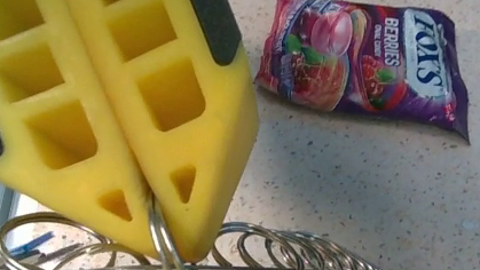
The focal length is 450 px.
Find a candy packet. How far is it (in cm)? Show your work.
Location: (343, 56)
Endpoints: (268, 38), (461, 77)
Size in the image = √((461 − 268)² + (77 − 38)²) = 197 px
True size ≈ 15.7 cm
Depth = focal length × true size / size in the image = 450 × 15.7 / 197 = 35.9 cm
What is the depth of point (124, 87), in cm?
7.8
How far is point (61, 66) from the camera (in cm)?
7.7
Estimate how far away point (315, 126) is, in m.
0.338
